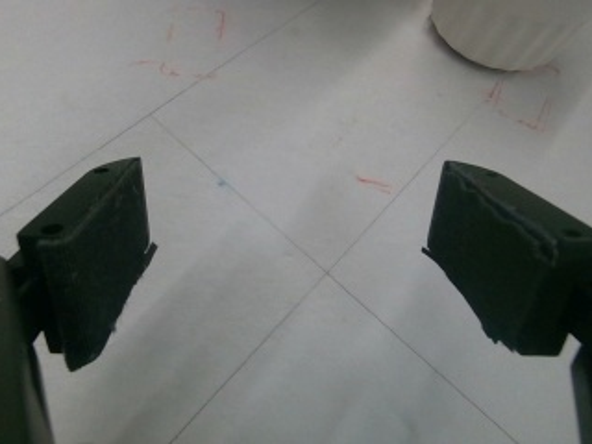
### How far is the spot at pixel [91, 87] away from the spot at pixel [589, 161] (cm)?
20.9

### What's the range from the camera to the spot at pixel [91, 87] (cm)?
15.7

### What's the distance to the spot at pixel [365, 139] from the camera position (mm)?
166

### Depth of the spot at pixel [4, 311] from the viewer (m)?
0.058

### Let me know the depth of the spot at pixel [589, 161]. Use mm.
178

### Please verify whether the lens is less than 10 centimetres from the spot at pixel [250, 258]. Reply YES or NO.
NO

